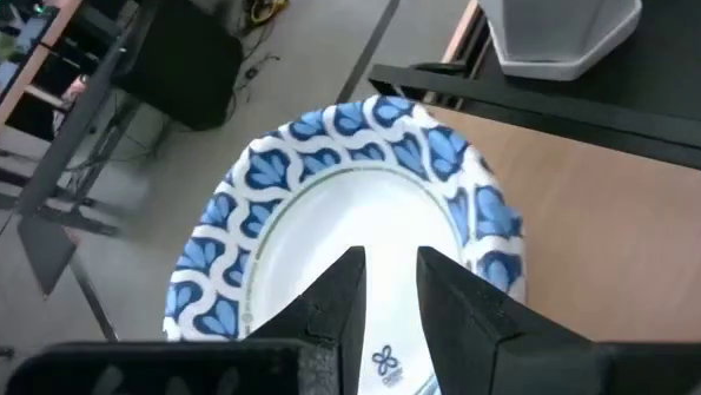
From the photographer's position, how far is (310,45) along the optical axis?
2110 mm

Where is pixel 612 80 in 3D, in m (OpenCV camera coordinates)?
(0.230, -0.102, 0.328)

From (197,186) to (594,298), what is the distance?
89.75 inches

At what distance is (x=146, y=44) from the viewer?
1937mm

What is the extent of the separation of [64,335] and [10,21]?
1.833 m

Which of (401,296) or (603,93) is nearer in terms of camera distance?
(401,296)

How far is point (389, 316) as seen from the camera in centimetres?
18.2

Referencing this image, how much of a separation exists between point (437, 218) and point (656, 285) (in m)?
0.091

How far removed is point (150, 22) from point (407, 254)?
2.270m

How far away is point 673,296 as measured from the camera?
0.481 feet

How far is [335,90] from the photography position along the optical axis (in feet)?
6.106

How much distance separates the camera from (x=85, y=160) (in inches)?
101.77

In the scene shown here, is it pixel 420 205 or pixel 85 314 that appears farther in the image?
pixel 85 314

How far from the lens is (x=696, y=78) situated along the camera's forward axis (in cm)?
29.3

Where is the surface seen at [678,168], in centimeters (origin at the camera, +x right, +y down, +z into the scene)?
(14.0, -1.3, 15.9)

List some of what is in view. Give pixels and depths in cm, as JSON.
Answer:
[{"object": "shelf", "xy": [613, 216], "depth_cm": 16.7}, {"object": "white patterned bowl", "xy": [354, 192], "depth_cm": 20.1}]

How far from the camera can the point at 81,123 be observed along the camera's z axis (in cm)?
221.4

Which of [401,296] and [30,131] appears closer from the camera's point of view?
[401,296]
